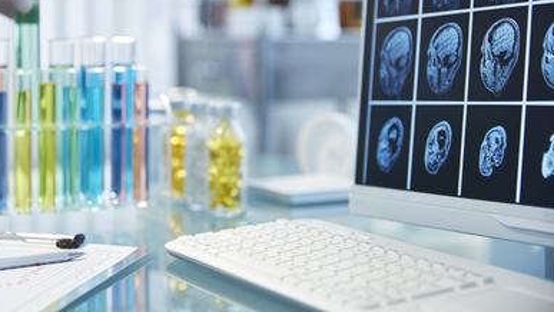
line length the blue liquid test tube at pixel <126, 62> to the test tube at pixel <92, 118> (centimetres):
6.0
range the spot at pixel <218, 153> to the yellow liquid test tube at pixel <23, 140> (centimetres):
17.3
Euclidean distance the spot at pixel <135, 99> to the spot at pixel <193, 181> (centimetres):
9.8
